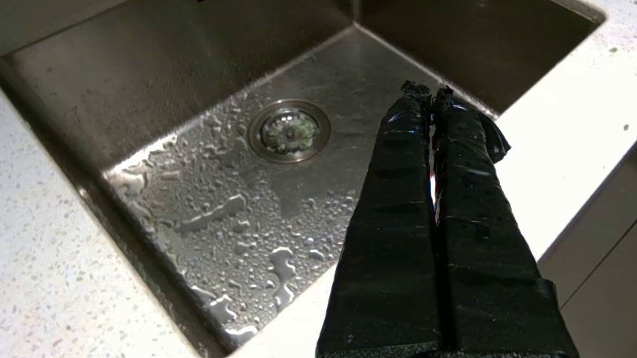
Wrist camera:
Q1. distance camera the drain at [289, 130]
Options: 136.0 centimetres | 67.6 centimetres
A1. 67.6 centimetres

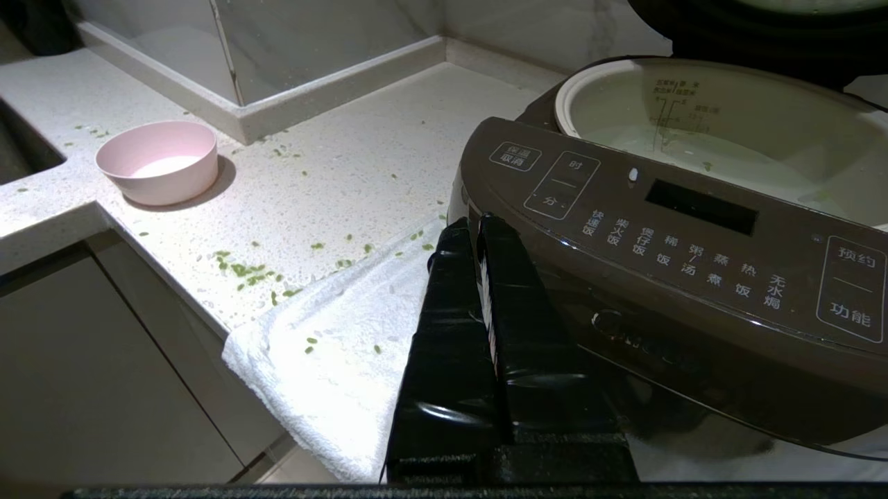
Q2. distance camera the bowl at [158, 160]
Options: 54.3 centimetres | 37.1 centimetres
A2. 54.3 centimetres

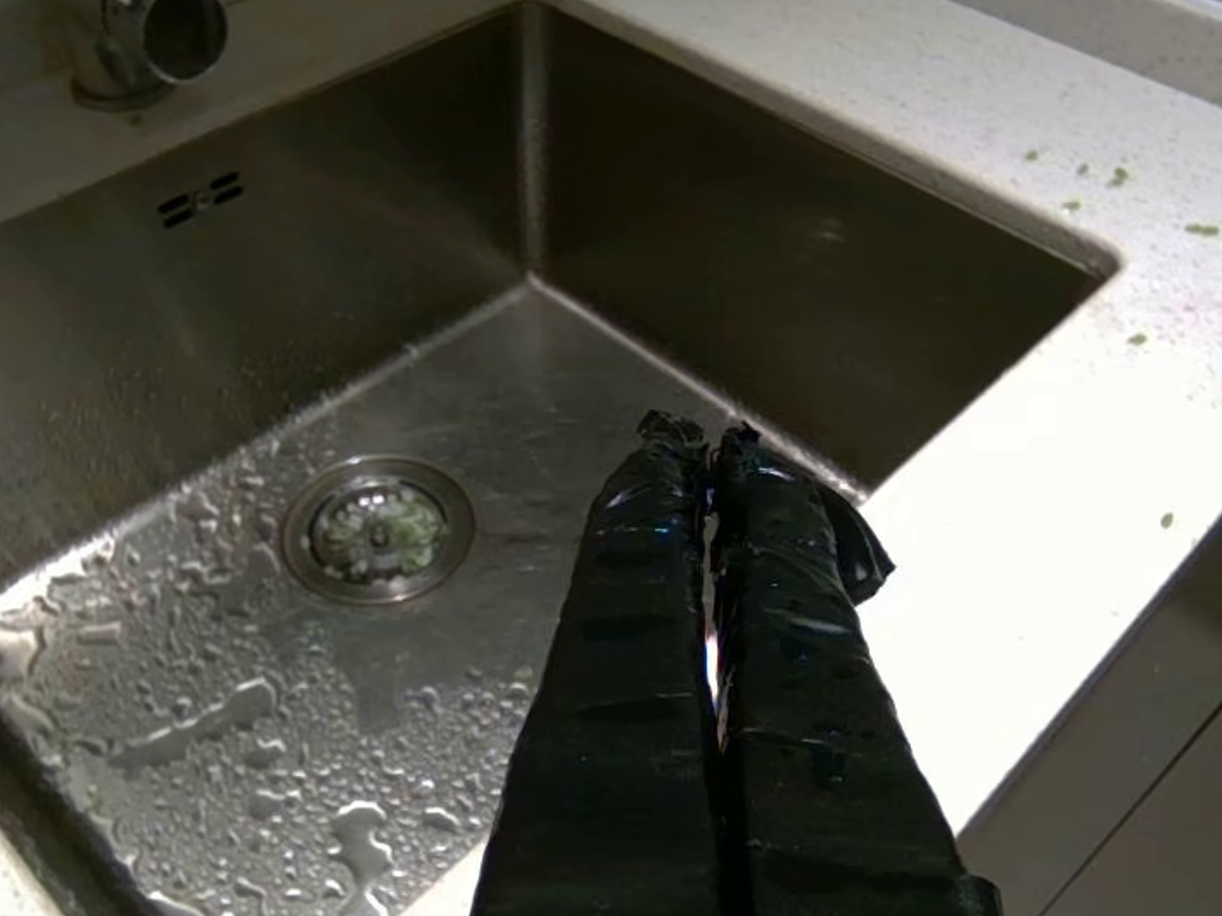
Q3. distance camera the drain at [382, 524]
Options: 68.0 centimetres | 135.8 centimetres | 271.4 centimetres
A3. 68.0 centimetres

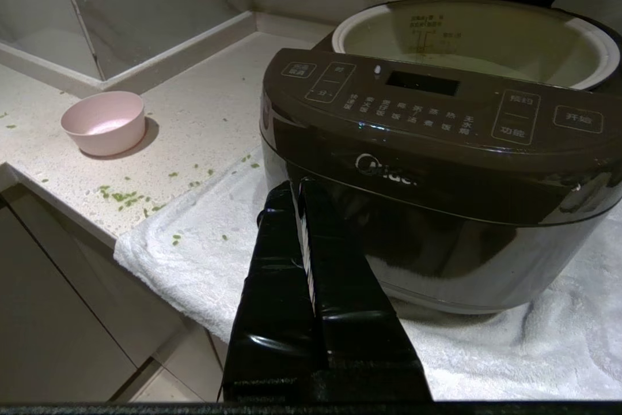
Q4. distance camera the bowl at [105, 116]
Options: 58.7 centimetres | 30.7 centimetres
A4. 58.7 centimetres

